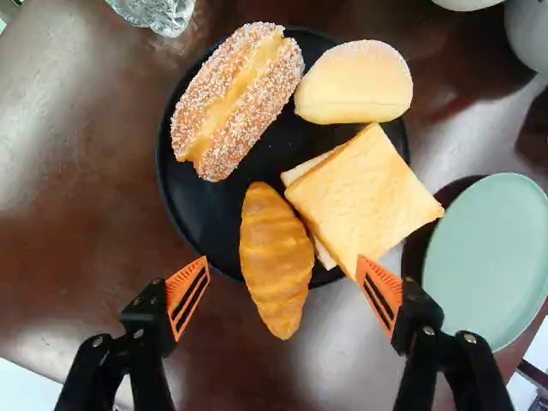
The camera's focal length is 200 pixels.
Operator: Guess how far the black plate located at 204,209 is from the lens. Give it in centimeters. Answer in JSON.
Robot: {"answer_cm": 19.5}
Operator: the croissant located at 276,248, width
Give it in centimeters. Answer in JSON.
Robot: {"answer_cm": 6.3}
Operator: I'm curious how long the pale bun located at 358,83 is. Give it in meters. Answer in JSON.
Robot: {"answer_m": 0.099}
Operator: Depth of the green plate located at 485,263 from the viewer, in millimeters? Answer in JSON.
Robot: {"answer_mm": 273}
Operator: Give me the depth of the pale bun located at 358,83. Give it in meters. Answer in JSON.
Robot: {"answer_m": 0.164}
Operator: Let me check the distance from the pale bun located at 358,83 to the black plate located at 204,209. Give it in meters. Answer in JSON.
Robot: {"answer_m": 0.172}
